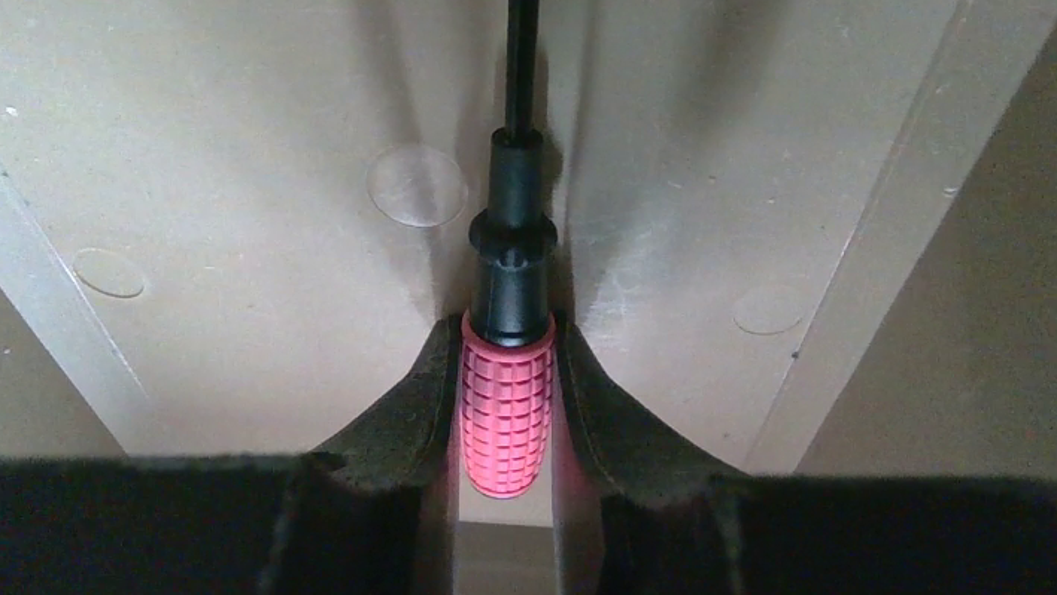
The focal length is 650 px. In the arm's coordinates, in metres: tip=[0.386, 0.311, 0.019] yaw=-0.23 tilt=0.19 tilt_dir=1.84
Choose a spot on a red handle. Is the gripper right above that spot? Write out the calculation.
Red handle: pixel (506, 373)
Spot straight below the gripper: (511, 331)
Offset right in the picture ≈ 0.002 m
Offset up in the picture ≈ 0.010 m (measured in the arm's xy plane; from this camera angle, the point appears below the landing spot)
Picture right, in the arm's axes = (cos(yaw), sin(yaw)) = (cos(-0.23), sin(-0.23)) = (0.974, -0.228)
Picture up, in the arm's axes = (-sin(yaw), cos(yaw)) = (0.228, 0.974)
Move = offset right × picture right + offset up × picture up = 0.002 × (0.974, -0.228) + 0.010 × (0.228, 0.974) = (0.004, 0.009) m
Target = tip + move = (0.386, 0.311) + (0.004, 0.009) = (0.390, 0.320) m
Distance to move = √(0.004² + 0.009²) = 0.010 m
Lined up (within 0.02 m)? 0.010 < 0.02, so yes
